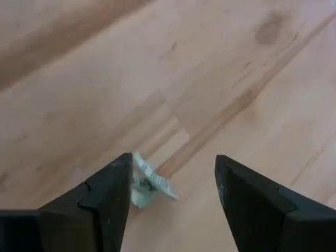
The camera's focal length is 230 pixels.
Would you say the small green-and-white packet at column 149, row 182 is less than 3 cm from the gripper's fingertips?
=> No
